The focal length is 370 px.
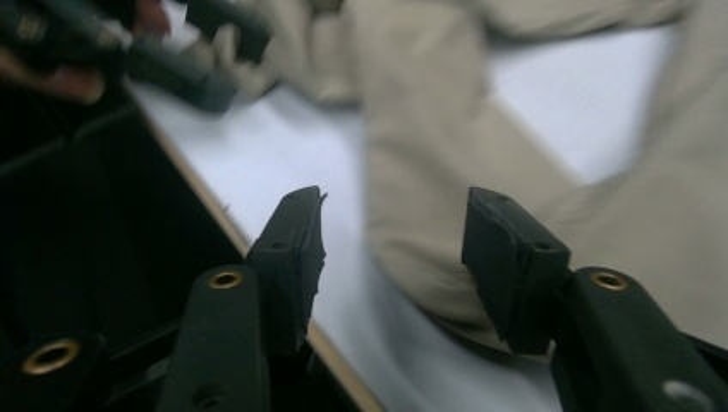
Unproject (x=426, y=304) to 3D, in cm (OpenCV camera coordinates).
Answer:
(1.8, 2.8, 10.6)

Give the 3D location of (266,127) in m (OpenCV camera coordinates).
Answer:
(-0.045, -0.036, 0.174)

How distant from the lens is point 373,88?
0.16 m

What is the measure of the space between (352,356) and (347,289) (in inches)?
0.86

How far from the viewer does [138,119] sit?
206 millimetres

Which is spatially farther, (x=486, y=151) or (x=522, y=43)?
(x=522, y=43)

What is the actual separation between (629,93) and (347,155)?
13.7 cm

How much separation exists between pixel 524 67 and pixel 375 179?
0.371 ft

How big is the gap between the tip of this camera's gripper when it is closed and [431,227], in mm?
15

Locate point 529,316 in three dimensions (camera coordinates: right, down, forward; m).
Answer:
(0.032, 0.022, 0.072)

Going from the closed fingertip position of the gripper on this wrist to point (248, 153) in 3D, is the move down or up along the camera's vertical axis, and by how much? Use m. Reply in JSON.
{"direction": "up", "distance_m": 0.030}

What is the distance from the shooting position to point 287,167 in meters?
0.16

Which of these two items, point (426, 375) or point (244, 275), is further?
point (426, 375)

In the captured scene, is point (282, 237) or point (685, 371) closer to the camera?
point (685, 371)

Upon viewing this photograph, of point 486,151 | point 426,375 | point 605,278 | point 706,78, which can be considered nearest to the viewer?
point 605,278

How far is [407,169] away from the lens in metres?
0.14

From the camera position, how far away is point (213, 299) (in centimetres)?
6.4

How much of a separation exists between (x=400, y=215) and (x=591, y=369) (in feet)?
0.24

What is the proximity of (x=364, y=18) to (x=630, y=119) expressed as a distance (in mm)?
128

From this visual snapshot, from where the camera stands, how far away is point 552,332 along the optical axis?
0.07 metres

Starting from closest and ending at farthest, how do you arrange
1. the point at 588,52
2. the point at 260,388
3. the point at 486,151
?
the point at 260,388, the point at 486,151, the point at 588,52

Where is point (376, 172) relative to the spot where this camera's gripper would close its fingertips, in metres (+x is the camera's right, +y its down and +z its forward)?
(-0.004, -0.019, 0.029)

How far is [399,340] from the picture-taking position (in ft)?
0.37

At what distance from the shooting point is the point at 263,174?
0.16 m

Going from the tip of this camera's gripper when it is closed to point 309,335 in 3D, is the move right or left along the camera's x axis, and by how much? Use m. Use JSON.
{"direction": "left", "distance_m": 0.026}

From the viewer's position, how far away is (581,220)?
0.12 m
